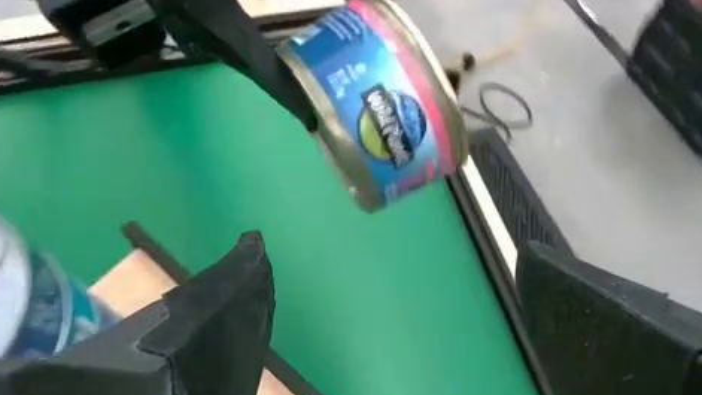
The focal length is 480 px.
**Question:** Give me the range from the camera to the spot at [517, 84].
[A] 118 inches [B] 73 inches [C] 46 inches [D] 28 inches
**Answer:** B

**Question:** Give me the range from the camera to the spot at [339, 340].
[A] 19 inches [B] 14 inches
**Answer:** A

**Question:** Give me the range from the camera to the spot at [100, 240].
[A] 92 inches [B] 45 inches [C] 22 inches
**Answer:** C

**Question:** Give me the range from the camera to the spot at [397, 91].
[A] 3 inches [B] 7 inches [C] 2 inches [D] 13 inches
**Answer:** B

